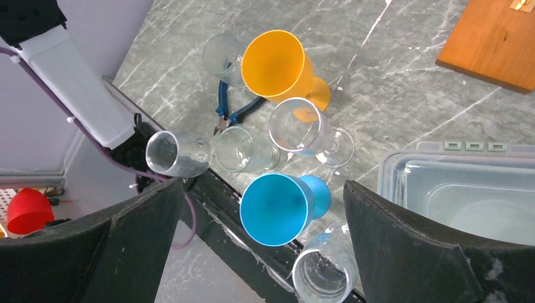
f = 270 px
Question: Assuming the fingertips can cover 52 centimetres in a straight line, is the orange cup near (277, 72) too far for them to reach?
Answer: No.

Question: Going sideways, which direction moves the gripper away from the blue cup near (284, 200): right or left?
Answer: Left.

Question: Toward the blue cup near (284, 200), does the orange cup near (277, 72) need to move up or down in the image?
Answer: Down.

